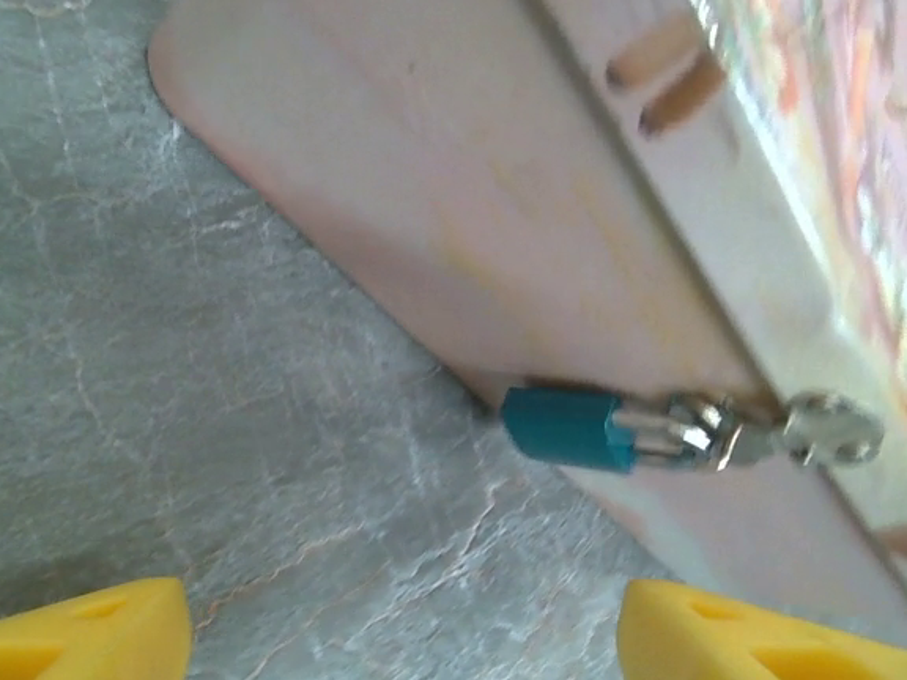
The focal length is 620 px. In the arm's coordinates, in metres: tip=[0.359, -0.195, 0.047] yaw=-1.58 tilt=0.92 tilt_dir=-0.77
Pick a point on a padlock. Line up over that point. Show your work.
Padlock: pixel (569, 430)
Spot straight below the gripper: (282, 581)
Gap right in the image: about 0.049 m
Gap up in the image: about 0.028 m
Image right, in the arm's axes = (cos(yaw), sin(yaw)) = (cos(-1.58), sin(-1.58)) = (-0.009, -1.000)
Image up, in the arm's axes = (-sin(yaw), cos(yaw)) = (1.000, -0.009)
Move = gap right * image right + gap up * image up = 0.049 * (-0.009, -1.000) + 0.028 * (1.000, -0.009) = (0.028, -0.049) m
New position = tip + move = (0.359, -0.195) + (0.028, -0.049) = (0.387, -0.244) m
Length of the move = sqrt(0.028^2 + (-0.049)^2) = 0.056 m
Lined up to begin with (within 0.02 m)? 0.056 >= 0.02, so no
